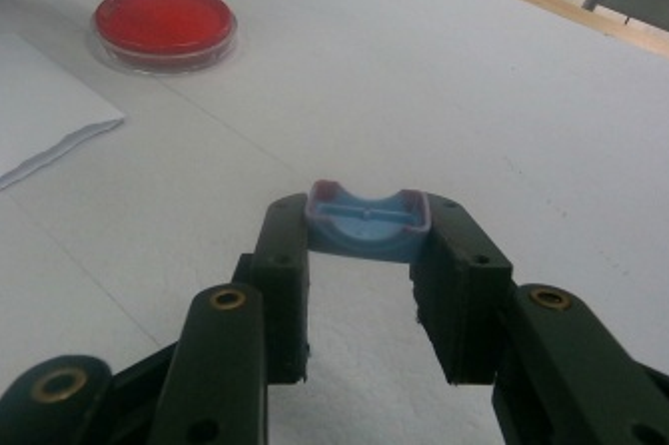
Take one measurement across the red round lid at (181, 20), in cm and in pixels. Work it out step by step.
Physical size: about 7.4 cm
Edge pixels: (94, 20), (232, 20)
Size in pixels = 232 - 94 = 138 px
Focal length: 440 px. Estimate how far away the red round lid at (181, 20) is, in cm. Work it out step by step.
Distance = focal length * physical size / size in pixels = 440 * 7.4 / 138 = 23.6 cm
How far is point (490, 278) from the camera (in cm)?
6.6
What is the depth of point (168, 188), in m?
0.183
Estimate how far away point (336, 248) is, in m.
0.082
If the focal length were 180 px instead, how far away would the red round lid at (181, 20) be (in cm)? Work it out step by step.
Distance = focal length * physical size / size in pixels = 180 * 7.4 / 138 = 9.7 cm
